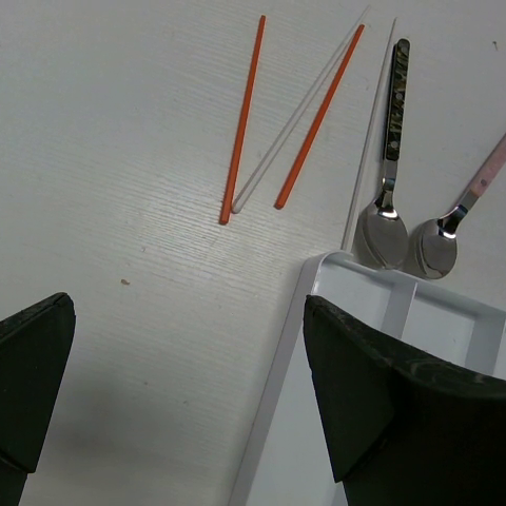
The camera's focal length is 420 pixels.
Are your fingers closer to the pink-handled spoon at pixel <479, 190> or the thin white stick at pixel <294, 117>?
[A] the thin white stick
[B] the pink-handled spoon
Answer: A
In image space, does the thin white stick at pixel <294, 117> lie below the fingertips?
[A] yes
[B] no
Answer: B
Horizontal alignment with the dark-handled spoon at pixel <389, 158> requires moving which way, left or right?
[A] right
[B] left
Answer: A
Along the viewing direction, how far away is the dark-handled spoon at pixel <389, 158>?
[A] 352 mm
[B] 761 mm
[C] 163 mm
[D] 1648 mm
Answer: A
